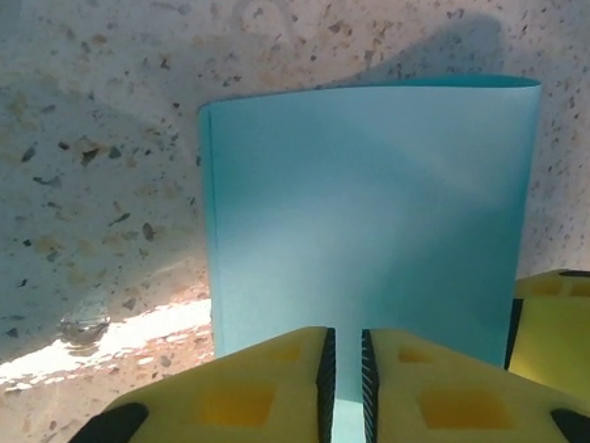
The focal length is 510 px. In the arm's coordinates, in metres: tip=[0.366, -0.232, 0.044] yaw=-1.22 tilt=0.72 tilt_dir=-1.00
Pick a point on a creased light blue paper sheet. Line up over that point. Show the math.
Creased light blue paper sheet: pixel (366, 206)
Spot straight below the gripper: (263, 283)
Error right in the image ≈ 0.024 m
Error up in the image ≈ 0.014 m
Image right, in the arm's axes = (cos(yaw), sin(yaw)) = (cos(-1.22), sin(-1.22)) = (0.344, -0.939)
Image up, in the arm's axes = (-sin(yaw), cos(yaw)) = (0.939, 0.344)
Move = error right × image right + error up × image up = 0.024 × (0.344, -0.939) + 0.014 × (0.939, 0.344) = (0.021, -0.018) m
Goal = tip + move = (0.366, -0.232) + (0.021, -0.018) = (0.387, -0.250) m
Distance to move = √(0.021² + (-0.018)²) = 0.028 m
Lined up before moving (within 0.02 m)? 0.028 ≥ 0.02, so no
